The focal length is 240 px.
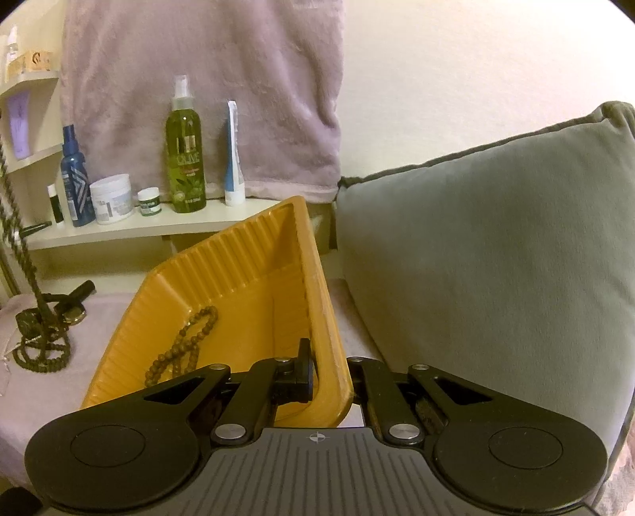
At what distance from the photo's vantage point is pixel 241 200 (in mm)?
315

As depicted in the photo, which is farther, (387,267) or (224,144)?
(224,144)

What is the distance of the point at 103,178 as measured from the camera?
271 mm

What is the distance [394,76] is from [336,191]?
0.628 feet

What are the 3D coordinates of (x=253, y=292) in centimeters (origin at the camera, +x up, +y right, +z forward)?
(-2.9, -5.8, 27.1)

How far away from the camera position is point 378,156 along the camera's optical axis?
0.358 meters

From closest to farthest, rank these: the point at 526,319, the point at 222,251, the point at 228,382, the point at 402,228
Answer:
the point at 228,382 → the point at 526,319 → the point at 402,228 → the point at 222,251

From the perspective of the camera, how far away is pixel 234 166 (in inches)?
11.46

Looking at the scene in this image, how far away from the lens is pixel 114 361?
156 mm

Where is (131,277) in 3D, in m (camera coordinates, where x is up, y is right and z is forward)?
(-0.020, -0.266, 0.334)

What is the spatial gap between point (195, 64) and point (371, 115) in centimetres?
24.6

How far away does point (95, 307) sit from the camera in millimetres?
276

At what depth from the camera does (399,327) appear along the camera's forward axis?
20.9 centimetres

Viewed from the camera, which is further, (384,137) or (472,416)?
(384,137)

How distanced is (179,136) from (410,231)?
0.270m

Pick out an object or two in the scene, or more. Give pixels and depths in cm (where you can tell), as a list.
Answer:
- dark bead necklace [12,206]
- brown bead strand [185,341]
- orange tray [247,278]: 28.3 cm

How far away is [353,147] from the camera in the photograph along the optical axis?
0.349 meters

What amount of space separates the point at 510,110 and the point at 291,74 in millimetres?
367
